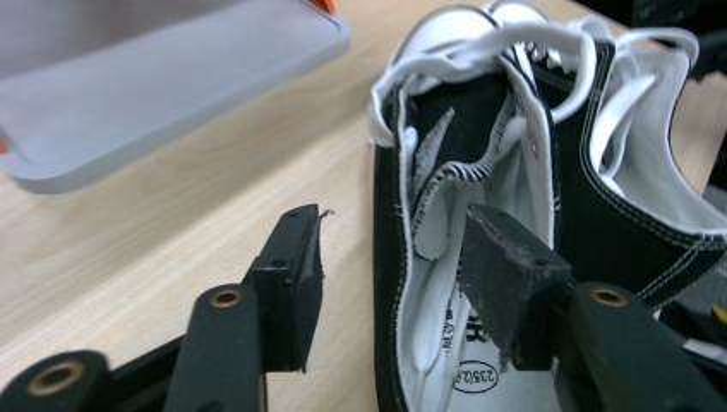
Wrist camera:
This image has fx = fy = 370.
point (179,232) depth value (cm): 18.9
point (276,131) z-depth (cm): 23.8
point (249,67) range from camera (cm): 25.6
